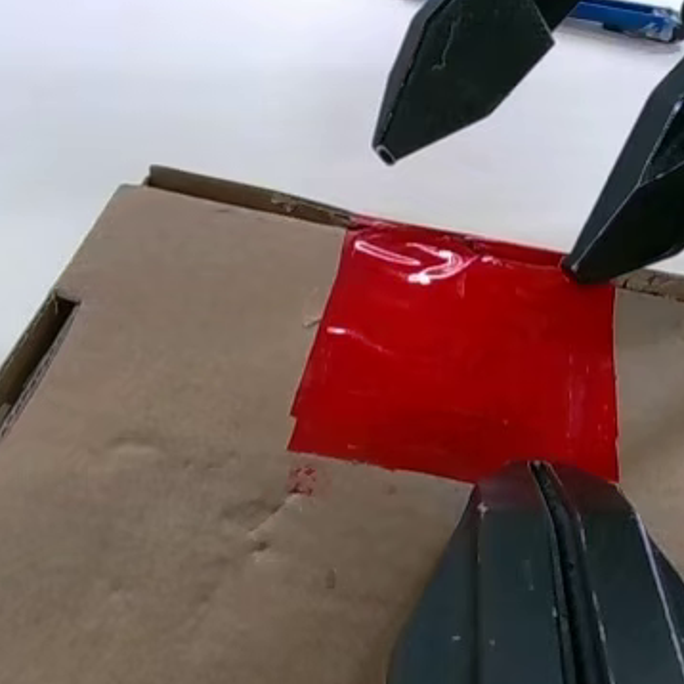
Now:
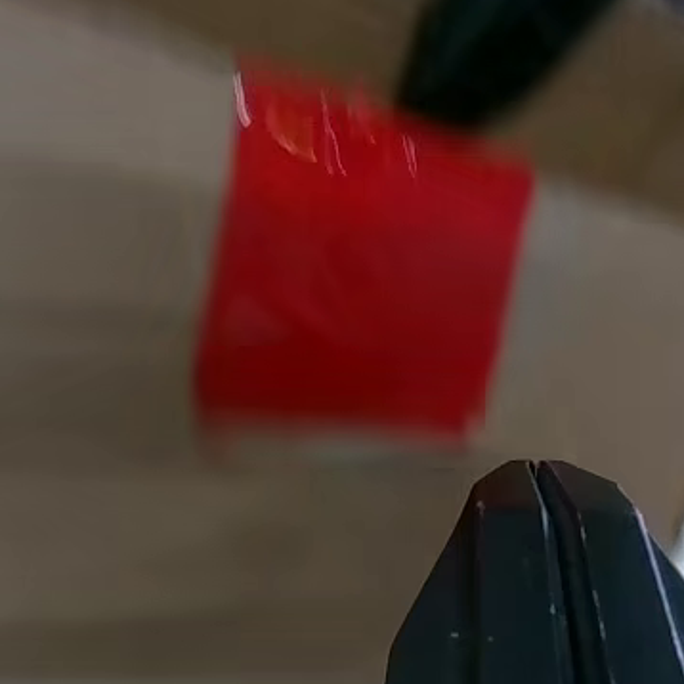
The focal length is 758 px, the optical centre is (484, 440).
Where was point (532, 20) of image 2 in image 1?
out of view
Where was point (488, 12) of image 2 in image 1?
out of view
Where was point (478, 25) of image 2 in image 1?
out of view
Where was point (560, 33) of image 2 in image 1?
out of view
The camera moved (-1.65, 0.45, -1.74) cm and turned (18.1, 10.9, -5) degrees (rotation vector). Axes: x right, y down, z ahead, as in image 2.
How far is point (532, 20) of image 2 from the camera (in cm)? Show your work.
Match in image 1: out of view, so can't triangulate
Depth by eye ≈ 13.1 cm
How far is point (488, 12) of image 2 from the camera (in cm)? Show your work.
Match in image 1: out of view, so can't triangulate
Depth by eye ≈ 12.8 cm
